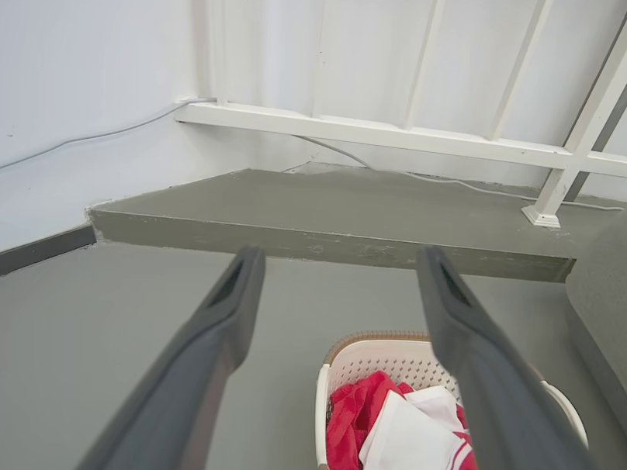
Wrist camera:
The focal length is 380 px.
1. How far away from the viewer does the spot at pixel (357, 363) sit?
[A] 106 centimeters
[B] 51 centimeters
B
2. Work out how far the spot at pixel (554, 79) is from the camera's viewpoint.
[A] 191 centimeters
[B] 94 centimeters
B
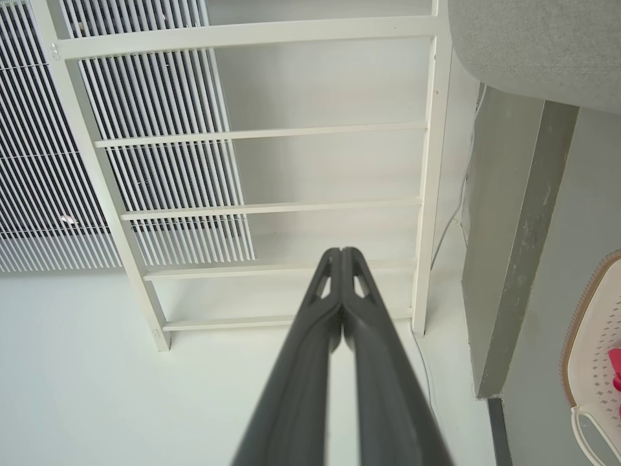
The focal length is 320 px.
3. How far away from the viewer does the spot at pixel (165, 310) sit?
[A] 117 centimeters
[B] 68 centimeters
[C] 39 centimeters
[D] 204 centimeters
A
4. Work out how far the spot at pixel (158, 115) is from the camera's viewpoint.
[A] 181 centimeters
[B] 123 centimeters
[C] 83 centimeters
C
